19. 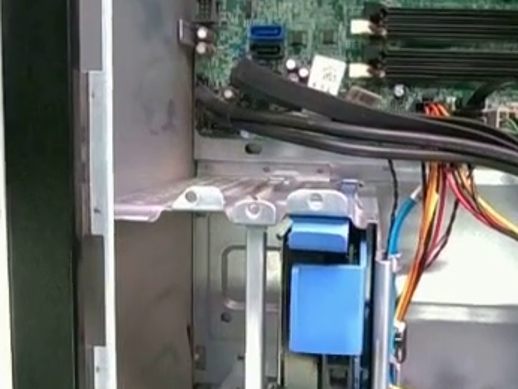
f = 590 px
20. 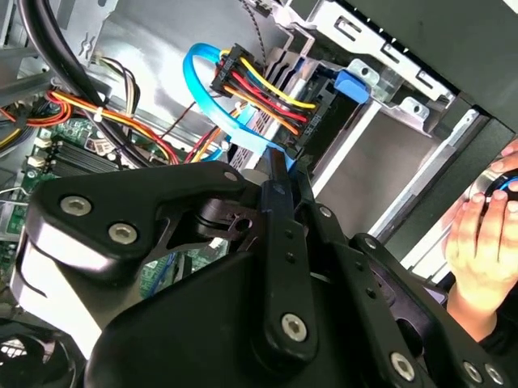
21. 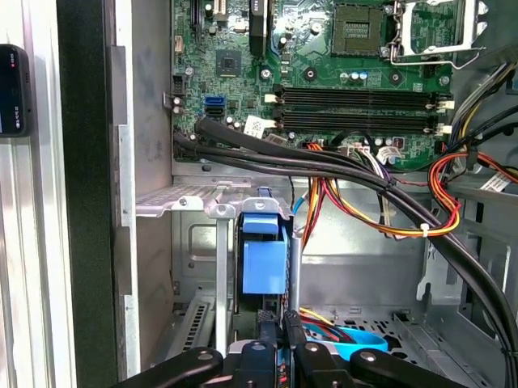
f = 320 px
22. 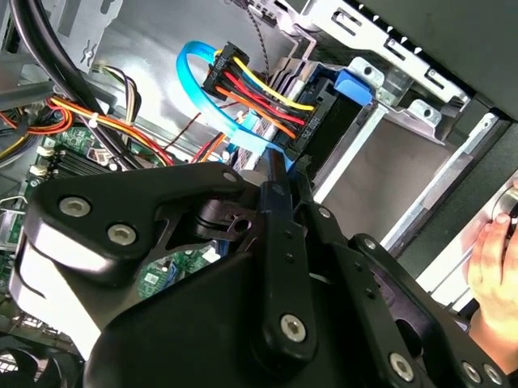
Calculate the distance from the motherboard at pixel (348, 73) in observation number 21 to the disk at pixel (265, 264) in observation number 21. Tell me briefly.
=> Around 20.4 cm.
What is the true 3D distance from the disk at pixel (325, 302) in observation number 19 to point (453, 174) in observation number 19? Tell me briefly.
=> About 10.1 cm apart.
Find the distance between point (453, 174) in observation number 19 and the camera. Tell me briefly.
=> Approximately 24.0 cm.
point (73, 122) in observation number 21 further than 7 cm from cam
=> Yes.
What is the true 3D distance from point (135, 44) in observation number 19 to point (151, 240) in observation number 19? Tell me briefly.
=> Around 8.6 cm.
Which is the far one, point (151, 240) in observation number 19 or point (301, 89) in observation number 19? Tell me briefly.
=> Point (151, 240) in observation number 19 is more distant.
